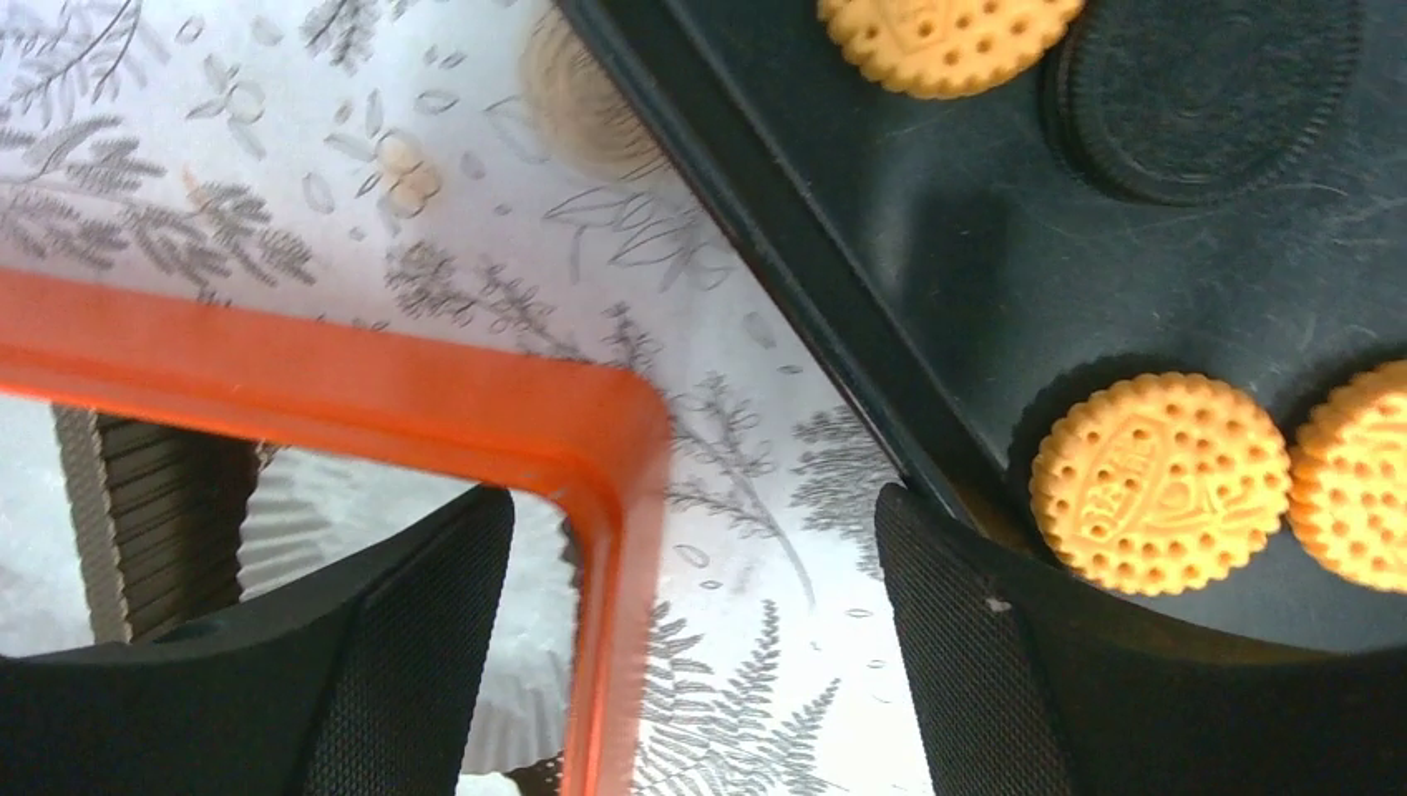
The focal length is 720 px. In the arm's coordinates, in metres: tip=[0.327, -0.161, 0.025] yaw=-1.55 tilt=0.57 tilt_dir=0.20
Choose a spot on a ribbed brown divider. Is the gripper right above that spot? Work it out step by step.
Ribbed brown divider: pixel (143, 496)
Where the gripper would land: (708, 458)
Gap right in the image ≈ -0.115 m
Gap up in the image ≈ -0.001 m
Image right, in the arm's axes = (cos(yaw), sin(yaw)) = (cos(-1.55), sin(-1.55)) = (0.021, -1.000)
Image up, in the arm's axes = (-sin(yaw), cos(yaw)) = (1.000, 0.021)
Move = gap right × image right + gap up × image up = -0.115 × (0.021, -1.000) + (-0.001) × (1.000, 0.021) = (-0.003, 0.115) m
New position = tip + move = (0.327, -0.161) + (-0.003, 0.115) = (0.324, -0.046) m
Distance to move = √((-0.003)² + 0.115²) = 0.115 m
Lined up (within 0.02 m)? 0.115 ≥ 0.02, so no
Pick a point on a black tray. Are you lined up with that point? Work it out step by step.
Black tray: pixel (931, 218)
Where the gripper would land: (708, 458)
Gap right in the image ≈ 0.045 m
Gap up in the image ≈ 0.056 m
Image right, in the arm's axes = (cos(yaw), sin(yaw)) = (cos(-1.55), sin(-1.55)) = (0.021, -1.000)
Image up, in the arm's axes = (-sin(yaw), cos(yaw)) = (1.000, 0.021)
Move = gap right × image right + gap up × image up = 0.045 × (0.021, -1.000) + 0.056 × (1.000, 0.021) = (0.057, -0.044) m
New position = tip + move = (0.327, -0.161) + (0.057, -0.044) = (0.384, -0.205) m
Distance to move = √(0.057² + (-0.044)²) = 0.072 m
Lined up (within 0.02 m)? 0.072 ≥ 0.02, so no
